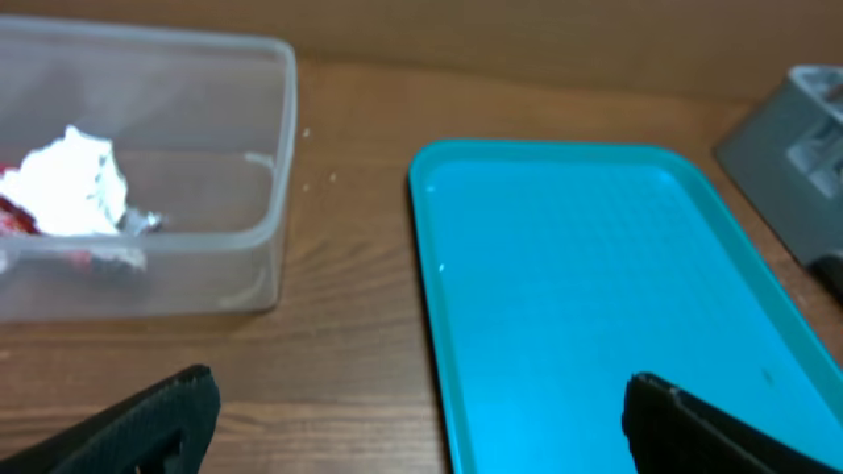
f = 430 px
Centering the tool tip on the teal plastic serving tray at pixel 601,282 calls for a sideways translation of 14.5 centimeters right.
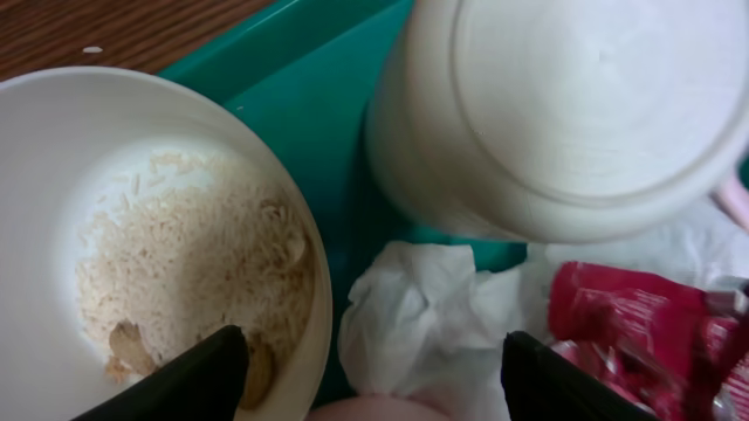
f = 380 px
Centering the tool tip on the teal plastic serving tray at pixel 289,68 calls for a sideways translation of 3.1 centimeters left.
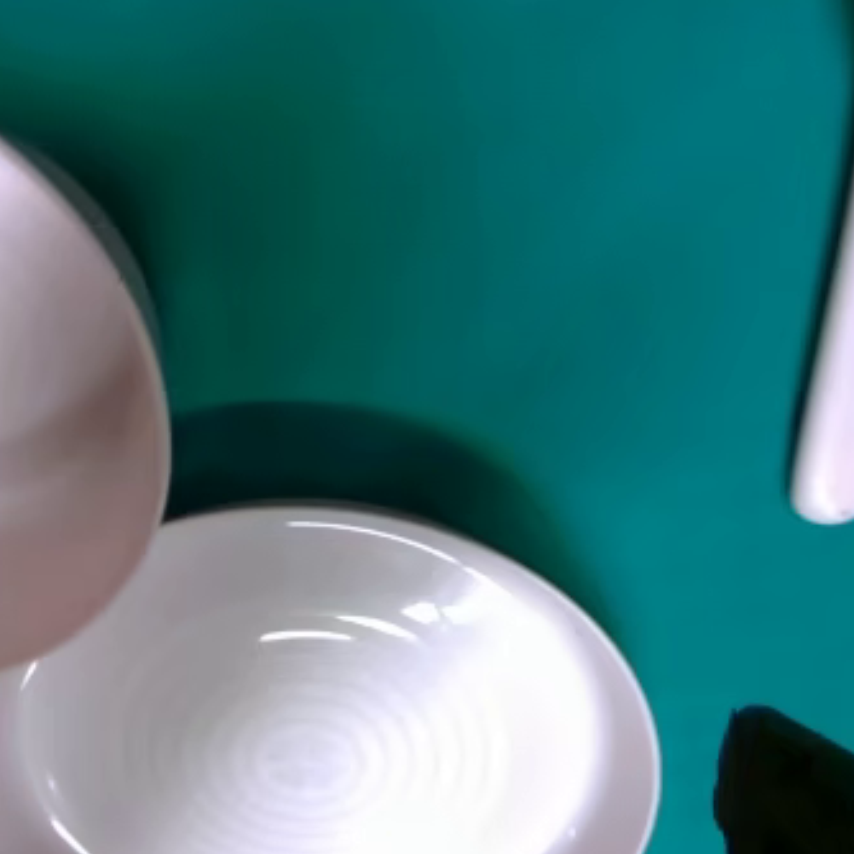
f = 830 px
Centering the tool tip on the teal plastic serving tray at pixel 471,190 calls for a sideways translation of 2.6 centimeters right.
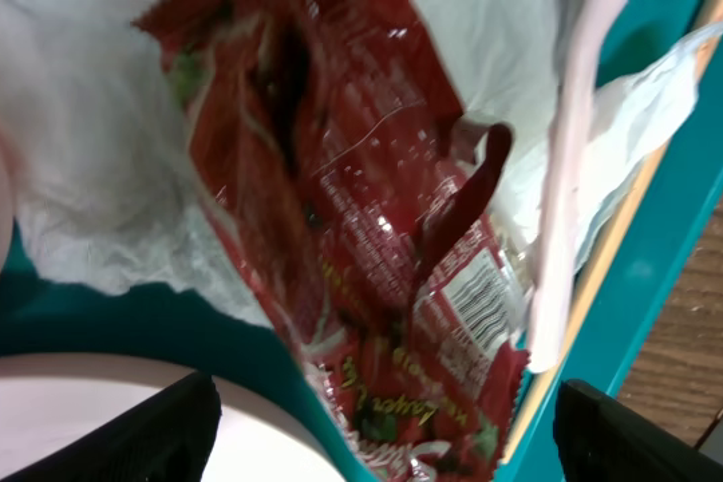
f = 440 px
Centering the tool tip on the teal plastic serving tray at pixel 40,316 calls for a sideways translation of 9.6 centimeters left.
